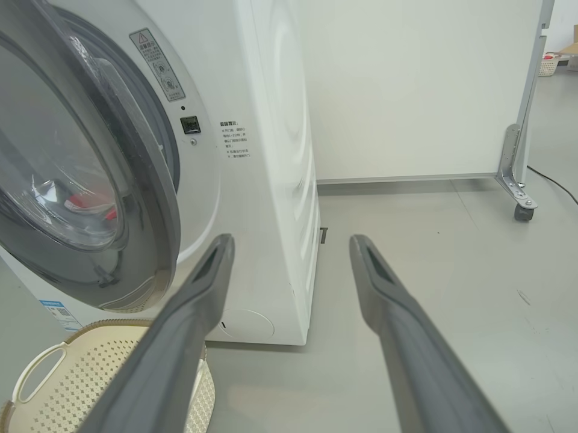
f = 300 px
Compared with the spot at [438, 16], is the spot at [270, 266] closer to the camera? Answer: yes
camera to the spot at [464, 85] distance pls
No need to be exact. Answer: Seen from the camera, the spot at [464, 85] lies at a depth of 76 cm.
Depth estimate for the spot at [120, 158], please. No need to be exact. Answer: Measured from the camera, the spot at [120, 158] is 24 cm away.
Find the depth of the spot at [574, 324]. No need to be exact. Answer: The camera sees the spot at [574, 324] at a depth of 51 cm.
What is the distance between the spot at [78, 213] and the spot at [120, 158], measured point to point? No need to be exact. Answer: The 3D distance between the spot at [78, 213] and the spot at [120, 158] comes to 29 cm.
